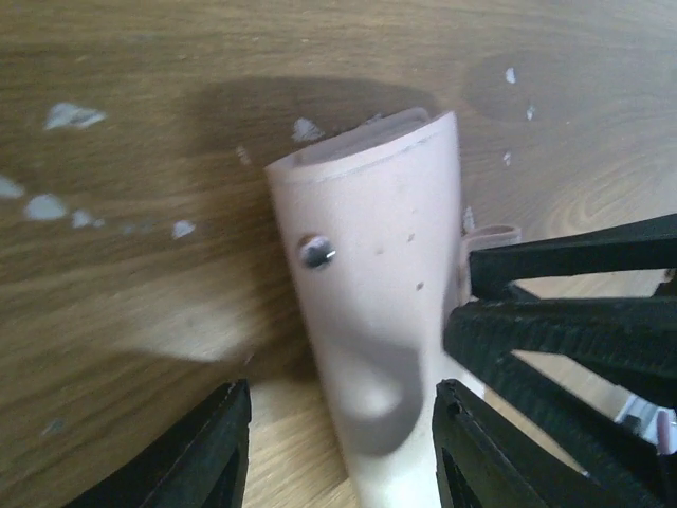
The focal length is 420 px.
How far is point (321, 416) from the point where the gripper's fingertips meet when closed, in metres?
0.025

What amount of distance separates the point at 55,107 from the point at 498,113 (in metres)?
0.146

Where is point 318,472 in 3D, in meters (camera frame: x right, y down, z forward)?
(-0.005, 0.062, 0.119)

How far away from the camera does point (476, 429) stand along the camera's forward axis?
0.230 ft

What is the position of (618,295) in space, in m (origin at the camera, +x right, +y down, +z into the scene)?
(0.206, 0.027, 0.301)

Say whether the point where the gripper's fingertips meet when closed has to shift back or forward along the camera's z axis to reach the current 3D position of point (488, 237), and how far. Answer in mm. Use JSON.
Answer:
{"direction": "forward", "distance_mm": 42}

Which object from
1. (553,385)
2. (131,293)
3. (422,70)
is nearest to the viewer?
(131,293)

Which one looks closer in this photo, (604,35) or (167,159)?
(167,159)

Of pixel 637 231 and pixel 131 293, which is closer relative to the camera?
pixel 131 293

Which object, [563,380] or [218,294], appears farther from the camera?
[563,380]

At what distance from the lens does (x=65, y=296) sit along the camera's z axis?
7.2cm

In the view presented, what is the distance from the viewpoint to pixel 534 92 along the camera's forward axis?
17.7 cm

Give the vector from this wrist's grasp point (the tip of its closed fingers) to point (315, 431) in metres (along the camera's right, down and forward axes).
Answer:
(-0.007, 0.014, 0.021)

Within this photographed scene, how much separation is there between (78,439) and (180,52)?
0.248ft

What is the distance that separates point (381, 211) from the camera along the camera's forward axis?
85 mm

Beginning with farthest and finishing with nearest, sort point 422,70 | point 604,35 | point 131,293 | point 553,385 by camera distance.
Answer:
point 604,35 > point 422,70 > point 553,385 > point 131,293

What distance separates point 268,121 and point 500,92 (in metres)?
0.107

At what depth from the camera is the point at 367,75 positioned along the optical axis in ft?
0.369

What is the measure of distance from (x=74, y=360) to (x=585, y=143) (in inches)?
9.78

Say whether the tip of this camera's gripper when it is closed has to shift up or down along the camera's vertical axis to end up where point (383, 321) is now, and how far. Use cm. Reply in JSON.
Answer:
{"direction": "up", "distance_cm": 2.0}

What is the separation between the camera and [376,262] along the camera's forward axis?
0.289ft

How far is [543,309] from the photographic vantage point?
9.7 cm

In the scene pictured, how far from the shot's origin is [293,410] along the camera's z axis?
109mm

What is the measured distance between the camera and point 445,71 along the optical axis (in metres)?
0.135

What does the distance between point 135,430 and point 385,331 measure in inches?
2.20

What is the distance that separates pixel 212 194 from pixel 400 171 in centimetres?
4.0

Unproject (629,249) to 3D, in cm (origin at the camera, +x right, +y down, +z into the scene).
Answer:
(8.2, -0.3, 11.6)
